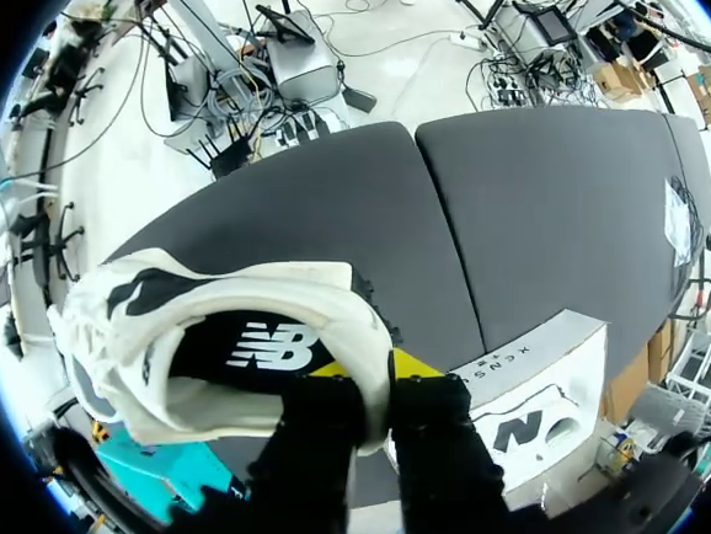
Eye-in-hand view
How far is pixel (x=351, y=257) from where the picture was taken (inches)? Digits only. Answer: 13.8
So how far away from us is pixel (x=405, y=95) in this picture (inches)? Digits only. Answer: 40.9
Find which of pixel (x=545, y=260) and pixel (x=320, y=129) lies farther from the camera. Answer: pixel (x=320, y=129)
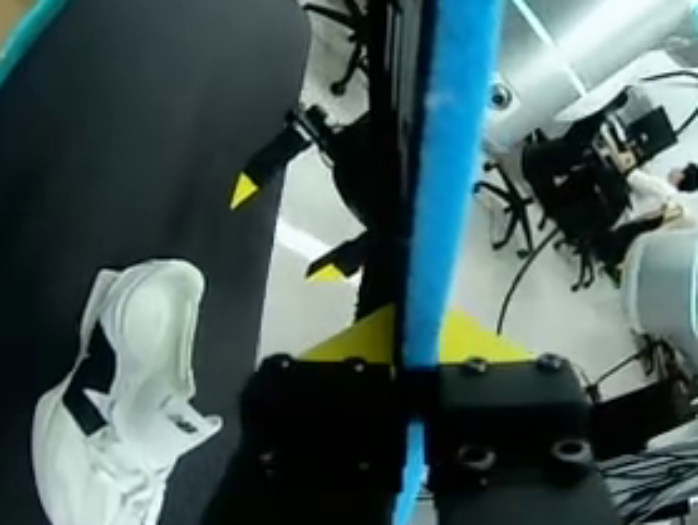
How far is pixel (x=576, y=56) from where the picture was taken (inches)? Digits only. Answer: 11.3
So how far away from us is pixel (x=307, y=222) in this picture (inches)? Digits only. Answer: 76.4
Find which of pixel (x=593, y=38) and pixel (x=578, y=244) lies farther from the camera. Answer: pixel (x=578, y=244)
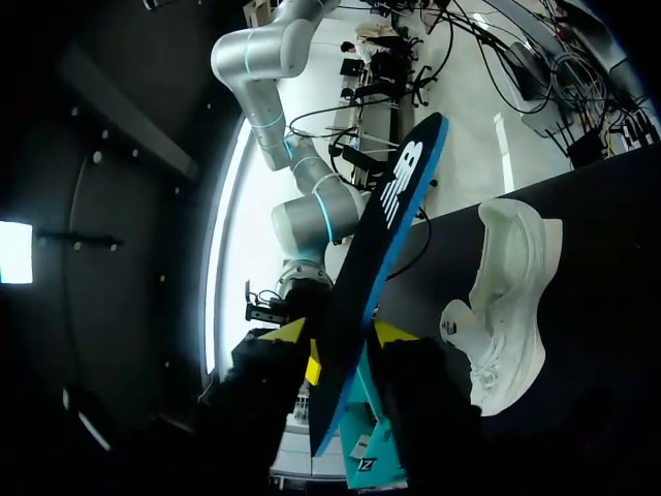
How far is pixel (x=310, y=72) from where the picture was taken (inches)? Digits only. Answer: 129.0
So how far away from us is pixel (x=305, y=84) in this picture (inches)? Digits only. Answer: 128.7
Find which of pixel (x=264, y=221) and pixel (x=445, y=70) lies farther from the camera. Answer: pixel (x=264, y=221)
